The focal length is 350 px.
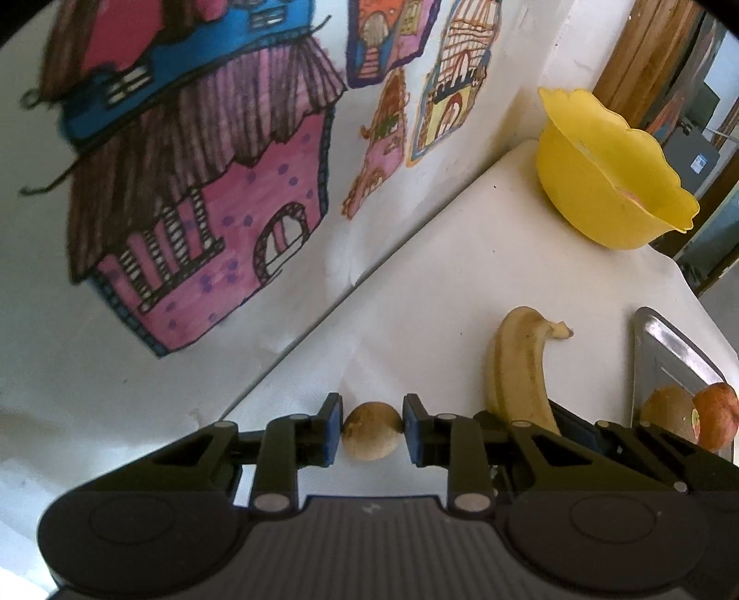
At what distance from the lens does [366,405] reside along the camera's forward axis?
0.473ft

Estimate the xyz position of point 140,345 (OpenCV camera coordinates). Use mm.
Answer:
(-61, 7, 75)

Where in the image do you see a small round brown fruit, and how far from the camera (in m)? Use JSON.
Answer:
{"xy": [372, 432], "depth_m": 0.136}

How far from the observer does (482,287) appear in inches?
9.24

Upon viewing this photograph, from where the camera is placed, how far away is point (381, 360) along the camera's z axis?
189 millimetres

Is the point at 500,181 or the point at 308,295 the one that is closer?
the point at 308,295

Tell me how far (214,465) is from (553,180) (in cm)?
35.3

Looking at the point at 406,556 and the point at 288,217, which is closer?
the point at 406,556

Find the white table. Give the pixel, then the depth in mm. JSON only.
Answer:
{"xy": [439, 286], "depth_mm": 226}

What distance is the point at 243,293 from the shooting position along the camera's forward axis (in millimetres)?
102

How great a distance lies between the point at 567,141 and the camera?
23.3cm

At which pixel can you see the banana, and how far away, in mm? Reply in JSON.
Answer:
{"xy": [520, 365], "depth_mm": 169}

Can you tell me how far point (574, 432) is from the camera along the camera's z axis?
0.147 meters

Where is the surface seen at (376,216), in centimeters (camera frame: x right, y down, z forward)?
(0.2, -4.9, 16.0)

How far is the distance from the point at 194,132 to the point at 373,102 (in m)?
0.063

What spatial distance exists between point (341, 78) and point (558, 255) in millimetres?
271

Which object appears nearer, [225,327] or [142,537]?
[142,537]

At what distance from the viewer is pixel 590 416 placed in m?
0.198

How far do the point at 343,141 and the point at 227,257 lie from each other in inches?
1.97

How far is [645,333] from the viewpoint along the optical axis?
0.255 meters
